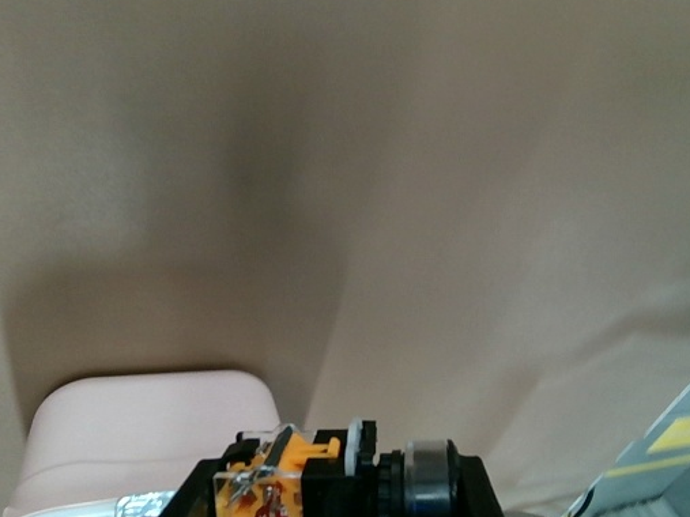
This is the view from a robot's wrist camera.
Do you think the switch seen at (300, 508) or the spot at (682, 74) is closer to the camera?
The switch seen at (300, 508).

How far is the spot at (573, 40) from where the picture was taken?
0.376 m.

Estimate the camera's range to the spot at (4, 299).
0.383 m.

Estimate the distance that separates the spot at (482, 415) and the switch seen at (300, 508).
0.574 m.

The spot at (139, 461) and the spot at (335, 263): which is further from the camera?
The spot at (335, 263).

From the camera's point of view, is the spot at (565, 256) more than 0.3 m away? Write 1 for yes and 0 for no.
1

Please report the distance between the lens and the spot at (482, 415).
0.658 m.

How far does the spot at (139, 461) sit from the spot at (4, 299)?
0.150 m.

